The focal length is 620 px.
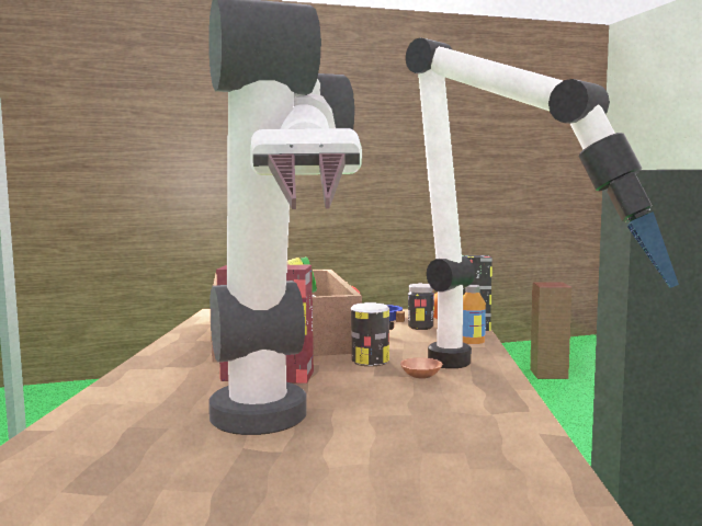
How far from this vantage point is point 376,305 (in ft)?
3.941

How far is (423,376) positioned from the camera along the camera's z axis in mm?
1086

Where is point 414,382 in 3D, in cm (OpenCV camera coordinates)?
(11.0, 20.9, 107.3)

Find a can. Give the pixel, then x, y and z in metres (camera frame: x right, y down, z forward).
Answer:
(370, 334), at (0.036, 0.135, 1.160)

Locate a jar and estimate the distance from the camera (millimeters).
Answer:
(420,307), 1450 millimeters

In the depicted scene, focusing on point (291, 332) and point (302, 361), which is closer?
point (291, 332)

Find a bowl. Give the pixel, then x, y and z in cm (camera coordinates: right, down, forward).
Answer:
(421, 365), at (13.1, 18.9, 114.1)

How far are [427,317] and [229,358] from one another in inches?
26.92

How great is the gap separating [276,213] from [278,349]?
0.651 ft

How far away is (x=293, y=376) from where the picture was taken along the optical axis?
107.7 centimetres

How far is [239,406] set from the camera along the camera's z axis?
0.870 metres

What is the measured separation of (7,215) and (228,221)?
5.693ft

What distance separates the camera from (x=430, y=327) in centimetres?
146.3

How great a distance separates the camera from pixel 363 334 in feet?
3.815

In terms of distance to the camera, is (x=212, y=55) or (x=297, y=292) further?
(x=297, y=292)

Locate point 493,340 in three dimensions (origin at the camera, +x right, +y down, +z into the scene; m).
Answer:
(0.313, 0.170, 1.362)

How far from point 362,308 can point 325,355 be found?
14.9cm

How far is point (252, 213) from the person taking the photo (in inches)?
31.62

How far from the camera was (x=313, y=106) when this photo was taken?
800 millimetres

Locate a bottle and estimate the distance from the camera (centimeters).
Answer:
(473, 316), 132.2 centimeters

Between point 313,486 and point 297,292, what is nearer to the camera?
point 313,486
